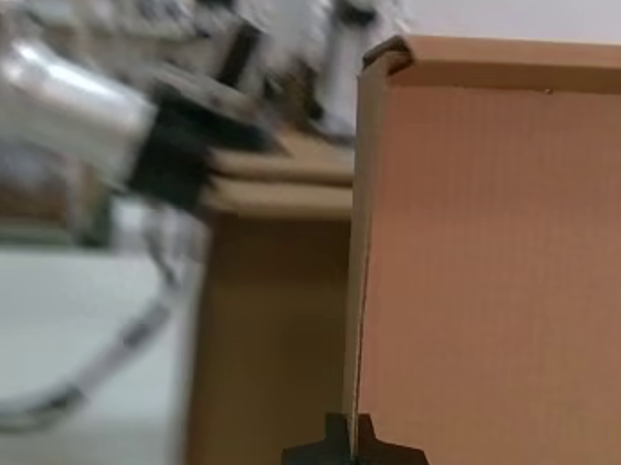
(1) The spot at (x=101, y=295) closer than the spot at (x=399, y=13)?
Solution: yes
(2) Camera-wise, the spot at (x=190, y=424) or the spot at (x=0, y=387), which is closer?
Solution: the spot at (x=190, y=424)
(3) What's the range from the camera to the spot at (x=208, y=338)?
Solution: 30.8 cm
